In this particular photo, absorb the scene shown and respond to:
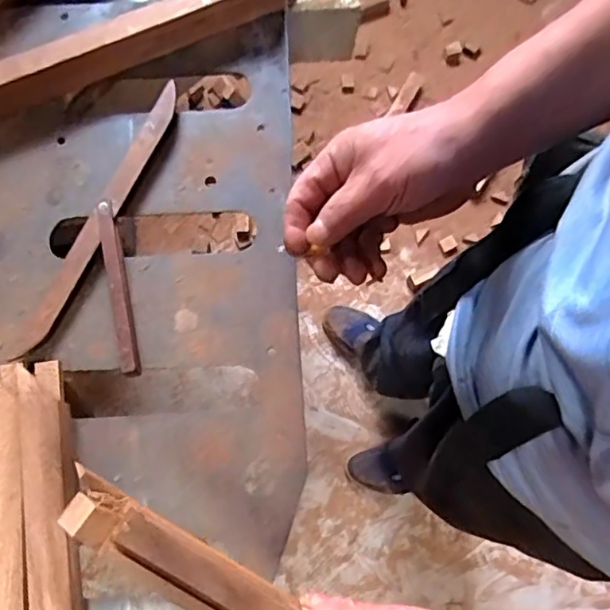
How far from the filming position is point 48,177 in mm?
565

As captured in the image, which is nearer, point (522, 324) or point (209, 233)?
point (522, 324)

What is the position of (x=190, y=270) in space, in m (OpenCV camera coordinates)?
(-0.107, -0.030, 0.539)

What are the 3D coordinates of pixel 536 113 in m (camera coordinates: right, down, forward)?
(0.136, -0.112, 0.377)

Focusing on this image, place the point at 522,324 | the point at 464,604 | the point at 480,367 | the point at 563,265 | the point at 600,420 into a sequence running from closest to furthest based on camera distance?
1. the point at 600,420
2. the point at 563,265
3. the point at 522,324
4. the point at 480,367
5. the point at 464,604

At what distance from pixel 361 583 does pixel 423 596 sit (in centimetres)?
13.5

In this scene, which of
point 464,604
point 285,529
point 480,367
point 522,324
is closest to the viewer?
point 522,324

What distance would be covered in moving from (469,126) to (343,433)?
1.036m

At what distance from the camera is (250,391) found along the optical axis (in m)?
0.506

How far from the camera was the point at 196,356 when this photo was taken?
1.682ft

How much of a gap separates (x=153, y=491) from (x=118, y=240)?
0.733 feet

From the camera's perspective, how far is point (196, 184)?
56.5 centimetres

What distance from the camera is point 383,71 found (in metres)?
1.602

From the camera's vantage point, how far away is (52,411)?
45.9cm

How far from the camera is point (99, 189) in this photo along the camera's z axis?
55.9cm

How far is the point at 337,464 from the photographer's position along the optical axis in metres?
1.303

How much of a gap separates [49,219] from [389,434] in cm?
95.6

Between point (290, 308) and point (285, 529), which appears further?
point (290, 308)

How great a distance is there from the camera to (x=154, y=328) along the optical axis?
51.5 centimetres

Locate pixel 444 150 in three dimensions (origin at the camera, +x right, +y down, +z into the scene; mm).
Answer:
(80, -88, 362)

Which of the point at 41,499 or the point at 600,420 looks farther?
the point at 41,499

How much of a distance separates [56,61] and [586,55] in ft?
1.444

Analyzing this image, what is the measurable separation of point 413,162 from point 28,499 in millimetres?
374
